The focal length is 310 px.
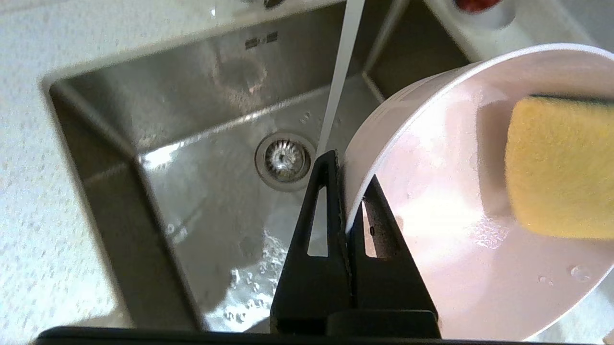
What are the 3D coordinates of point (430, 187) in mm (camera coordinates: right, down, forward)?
(65, 6, 165)

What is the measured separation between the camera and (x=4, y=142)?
0.293 m

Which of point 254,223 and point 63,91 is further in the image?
point 254,223

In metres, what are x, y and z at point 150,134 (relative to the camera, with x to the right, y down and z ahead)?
(-0.247, -0.066, 0.484)

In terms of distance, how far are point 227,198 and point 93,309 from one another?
27.9cm

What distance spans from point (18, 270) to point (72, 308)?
6.0 cm

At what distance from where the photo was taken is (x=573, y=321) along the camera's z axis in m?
0.328

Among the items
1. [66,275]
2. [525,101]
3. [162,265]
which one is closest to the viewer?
[525,101]

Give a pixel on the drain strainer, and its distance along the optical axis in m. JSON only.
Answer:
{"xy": [282, 161], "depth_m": 0.562}

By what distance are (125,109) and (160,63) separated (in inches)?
3.49

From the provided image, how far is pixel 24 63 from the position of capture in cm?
31.4

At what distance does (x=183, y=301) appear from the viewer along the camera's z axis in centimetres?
43.9

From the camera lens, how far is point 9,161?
0.289 meters

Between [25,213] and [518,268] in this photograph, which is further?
[25,213]

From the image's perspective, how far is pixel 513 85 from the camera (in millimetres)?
135

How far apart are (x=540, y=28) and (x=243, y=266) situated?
1.788 feet

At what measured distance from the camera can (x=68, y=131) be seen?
0.314 m

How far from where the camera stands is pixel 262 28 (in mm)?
411
